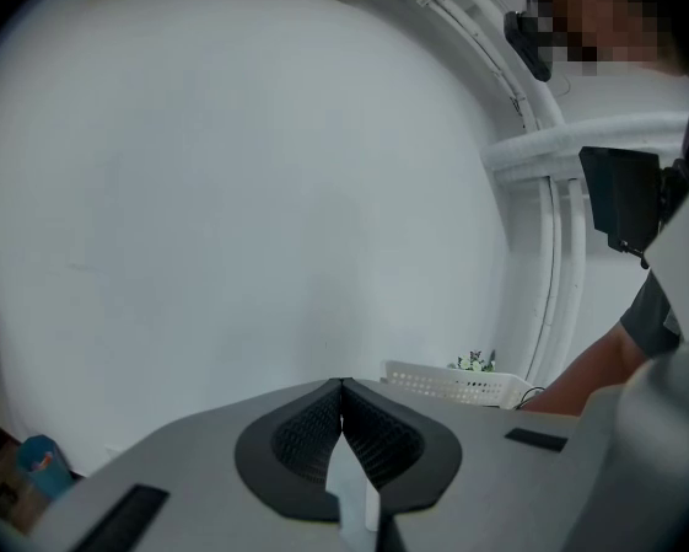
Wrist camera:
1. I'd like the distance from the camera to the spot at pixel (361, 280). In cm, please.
about 58.8 centimetres
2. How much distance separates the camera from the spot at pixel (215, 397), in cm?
about 40.3 centimetres
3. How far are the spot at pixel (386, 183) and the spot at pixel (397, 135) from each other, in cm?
about 23.2 centimetres
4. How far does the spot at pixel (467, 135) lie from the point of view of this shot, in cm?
about 85.6 centimetres
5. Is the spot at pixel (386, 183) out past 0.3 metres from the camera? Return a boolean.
true
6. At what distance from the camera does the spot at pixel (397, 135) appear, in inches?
about 24.5 inches
